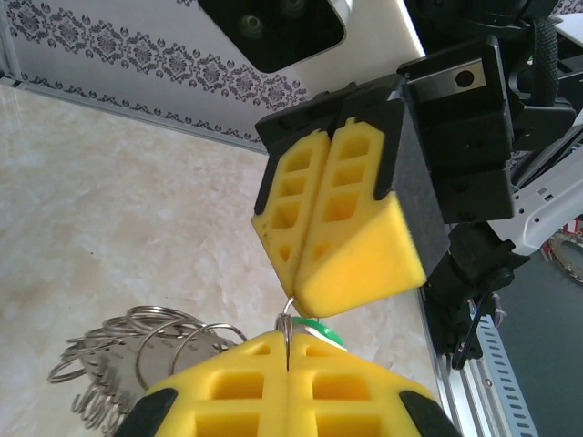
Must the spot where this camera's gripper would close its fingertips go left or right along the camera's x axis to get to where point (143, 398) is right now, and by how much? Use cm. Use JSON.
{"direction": "left", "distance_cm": 2.6}

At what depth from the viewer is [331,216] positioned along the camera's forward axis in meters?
0.111

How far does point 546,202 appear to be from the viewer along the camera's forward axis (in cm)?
39.7

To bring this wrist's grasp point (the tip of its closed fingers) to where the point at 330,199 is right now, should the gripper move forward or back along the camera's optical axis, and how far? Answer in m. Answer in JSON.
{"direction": "forward", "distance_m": 0.017}

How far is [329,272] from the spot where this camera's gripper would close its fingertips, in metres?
0.024

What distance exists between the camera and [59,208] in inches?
17.74

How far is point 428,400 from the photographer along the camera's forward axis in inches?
2.42

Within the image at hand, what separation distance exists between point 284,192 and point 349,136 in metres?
0.030

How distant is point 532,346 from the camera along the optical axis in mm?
531

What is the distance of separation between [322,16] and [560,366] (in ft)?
2.055

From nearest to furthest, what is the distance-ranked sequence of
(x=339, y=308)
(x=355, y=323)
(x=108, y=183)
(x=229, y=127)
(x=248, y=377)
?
(x=248, y=377) < (x=339, y=308) < (x=355, y=323) < (x=108, y=183) < (x=229, y=127)

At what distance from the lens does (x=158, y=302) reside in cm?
41.0

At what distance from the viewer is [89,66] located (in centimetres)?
63.2

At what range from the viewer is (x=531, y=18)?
17.2 centimetres

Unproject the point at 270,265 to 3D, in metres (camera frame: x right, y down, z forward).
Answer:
(-0.021, 0.060, 0.490)

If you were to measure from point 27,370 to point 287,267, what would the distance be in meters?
0.352

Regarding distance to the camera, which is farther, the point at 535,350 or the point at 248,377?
the point at 535,350

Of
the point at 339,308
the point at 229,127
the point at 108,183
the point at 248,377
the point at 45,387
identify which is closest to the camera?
the point at 248,377

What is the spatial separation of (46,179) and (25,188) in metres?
0.028

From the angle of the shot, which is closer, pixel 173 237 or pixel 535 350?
pixel 173 237

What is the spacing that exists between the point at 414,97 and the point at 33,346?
39.8cm

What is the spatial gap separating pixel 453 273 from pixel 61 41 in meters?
0.727

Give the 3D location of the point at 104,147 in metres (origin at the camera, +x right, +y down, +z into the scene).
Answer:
(-0.276, -0.114, 0.543)

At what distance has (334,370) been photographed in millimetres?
72

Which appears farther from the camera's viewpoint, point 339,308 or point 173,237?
point 173,237

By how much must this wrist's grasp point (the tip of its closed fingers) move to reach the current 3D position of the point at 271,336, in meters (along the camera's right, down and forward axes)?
(-0.004, -0.006, -0.006)

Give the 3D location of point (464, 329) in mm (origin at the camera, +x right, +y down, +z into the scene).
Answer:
(249, 150, 495)
